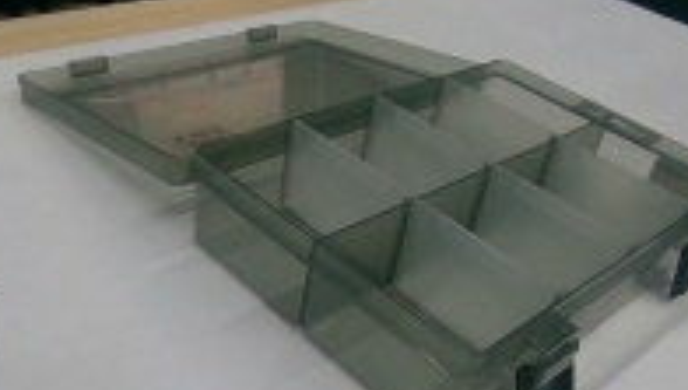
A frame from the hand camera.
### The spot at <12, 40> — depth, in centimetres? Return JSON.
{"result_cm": 46.3}

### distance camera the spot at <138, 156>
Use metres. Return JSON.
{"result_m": 0.310}

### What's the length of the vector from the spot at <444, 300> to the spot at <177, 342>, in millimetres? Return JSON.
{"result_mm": 94}

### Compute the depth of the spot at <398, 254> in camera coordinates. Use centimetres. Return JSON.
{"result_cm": 27.9}

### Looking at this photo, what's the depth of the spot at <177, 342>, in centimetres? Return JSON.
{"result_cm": 24.6}

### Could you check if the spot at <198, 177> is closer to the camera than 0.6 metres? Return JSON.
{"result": true}

